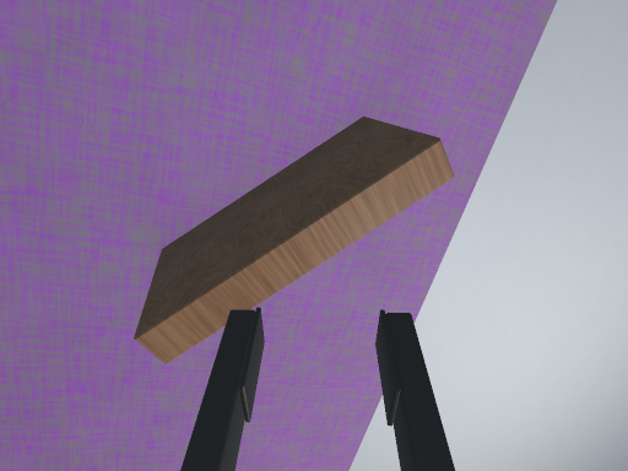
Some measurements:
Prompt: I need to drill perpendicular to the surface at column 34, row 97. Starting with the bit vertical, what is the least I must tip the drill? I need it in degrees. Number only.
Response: 0

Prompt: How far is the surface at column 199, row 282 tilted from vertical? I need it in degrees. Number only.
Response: 0

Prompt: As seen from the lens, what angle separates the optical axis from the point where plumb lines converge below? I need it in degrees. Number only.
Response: 28

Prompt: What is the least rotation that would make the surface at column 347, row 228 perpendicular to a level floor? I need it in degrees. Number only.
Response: 90

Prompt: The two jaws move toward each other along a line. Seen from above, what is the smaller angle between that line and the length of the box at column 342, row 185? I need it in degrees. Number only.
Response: 31

